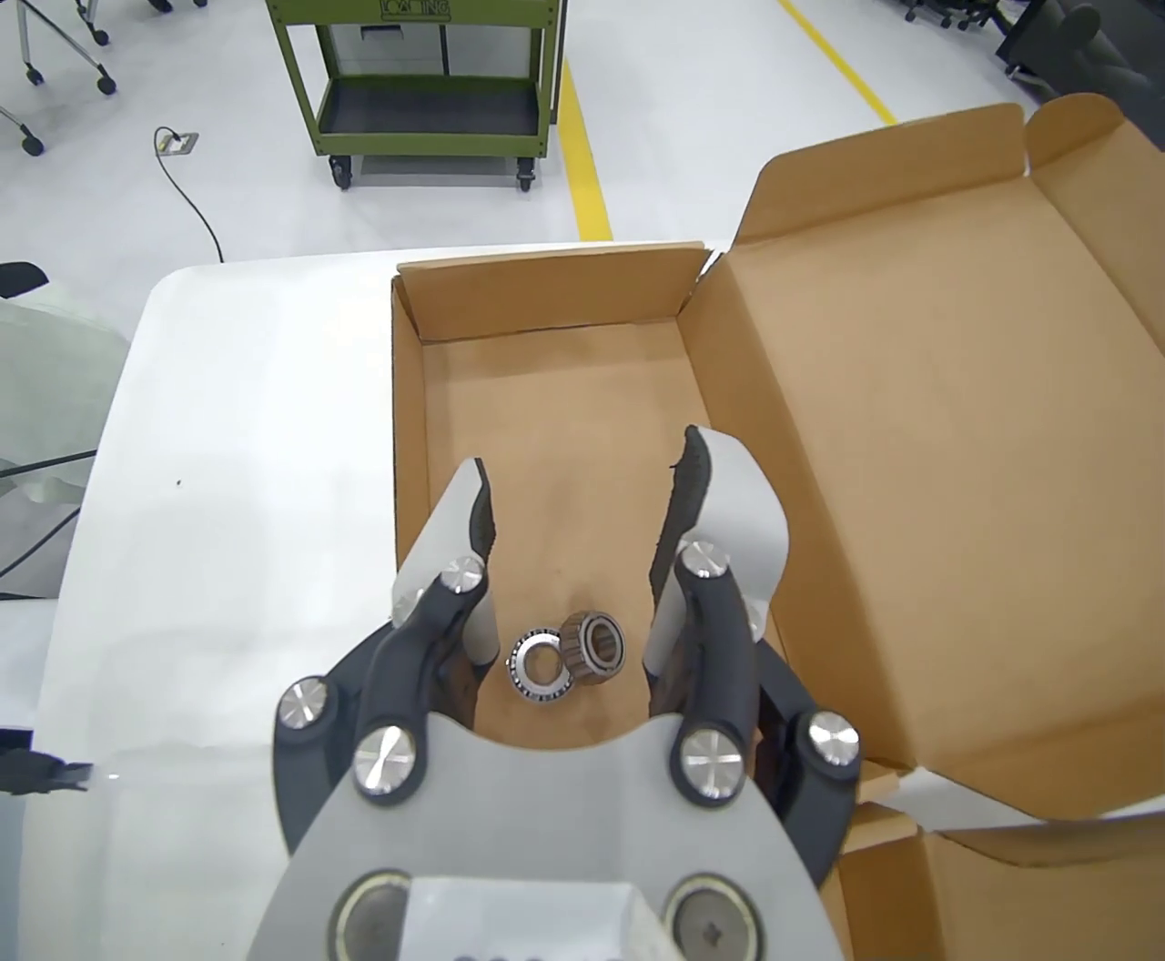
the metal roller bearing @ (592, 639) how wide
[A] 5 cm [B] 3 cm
B

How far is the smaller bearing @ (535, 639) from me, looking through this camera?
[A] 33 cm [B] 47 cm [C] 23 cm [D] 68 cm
C

